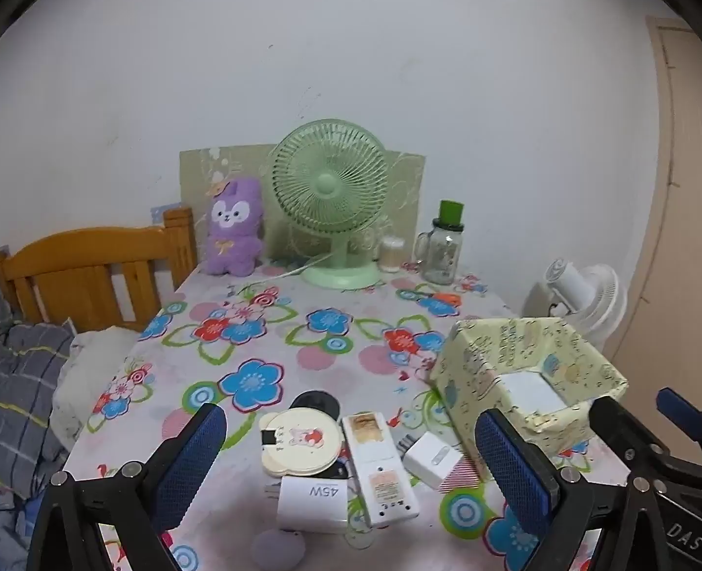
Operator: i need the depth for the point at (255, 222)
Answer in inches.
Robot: 24.7 inches
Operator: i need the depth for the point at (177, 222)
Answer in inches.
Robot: 24.6 inches
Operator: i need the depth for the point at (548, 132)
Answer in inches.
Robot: 26.0 inches
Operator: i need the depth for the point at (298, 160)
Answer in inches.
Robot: 18.6 inches
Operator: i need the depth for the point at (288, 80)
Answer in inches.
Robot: 22.3 inches
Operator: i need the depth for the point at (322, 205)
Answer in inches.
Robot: 19.6 inches
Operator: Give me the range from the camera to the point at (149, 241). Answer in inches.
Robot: 24.9 inches
